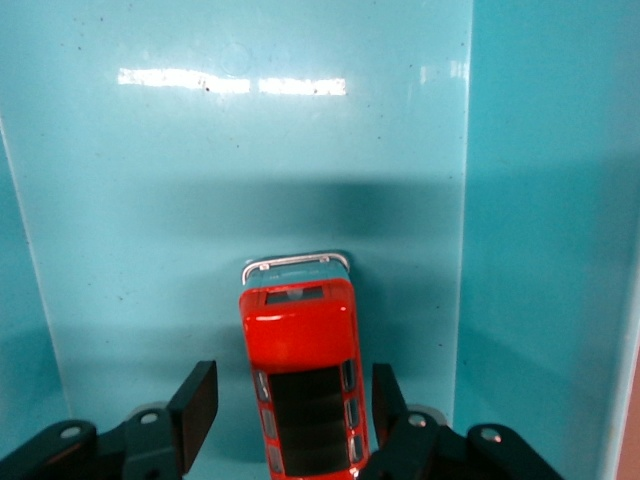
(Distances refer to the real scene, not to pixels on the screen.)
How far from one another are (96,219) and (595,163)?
8.30 inches

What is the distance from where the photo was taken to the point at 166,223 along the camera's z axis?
192 mm

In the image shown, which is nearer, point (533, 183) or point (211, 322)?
point (533, 183)

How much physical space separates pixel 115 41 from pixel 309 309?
148 millimetres

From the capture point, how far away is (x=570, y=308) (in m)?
0.135

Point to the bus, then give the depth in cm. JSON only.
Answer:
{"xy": [300, 339], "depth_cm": 15.9}

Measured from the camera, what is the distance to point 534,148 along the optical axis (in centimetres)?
14.7

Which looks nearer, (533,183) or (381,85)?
(533,183)

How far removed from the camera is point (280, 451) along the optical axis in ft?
0.554

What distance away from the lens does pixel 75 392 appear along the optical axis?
21.1 cm

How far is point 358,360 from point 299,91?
0.125 meters

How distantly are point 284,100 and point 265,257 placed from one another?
0.077 meters

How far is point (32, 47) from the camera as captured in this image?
6.79 inches

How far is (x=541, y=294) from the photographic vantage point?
149mm

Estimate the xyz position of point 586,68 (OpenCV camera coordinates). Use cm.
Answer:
(8.4, -5.5, 12.2)

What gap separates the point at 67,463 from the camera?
0.096 m

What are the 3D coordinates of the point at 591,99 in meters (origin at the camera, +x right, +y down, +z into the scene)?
(0.085, -0.045, 0.121)
